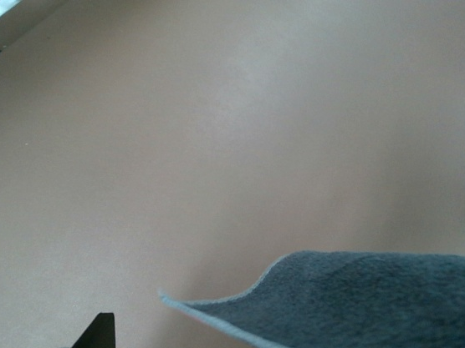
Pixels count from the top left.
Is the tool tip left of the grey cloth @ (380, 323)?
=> yep
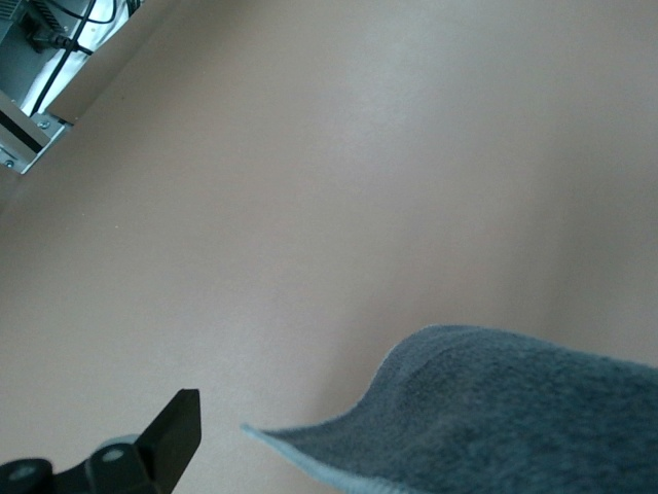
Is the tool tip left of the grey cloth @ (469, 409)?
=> yep
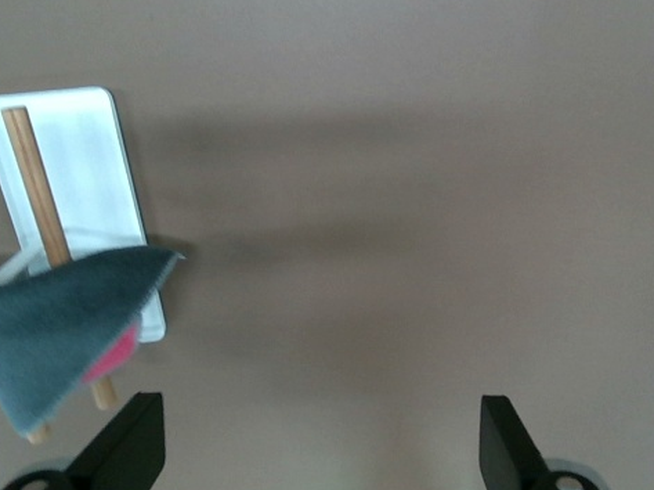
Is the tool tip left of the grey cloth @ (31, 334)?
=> nope
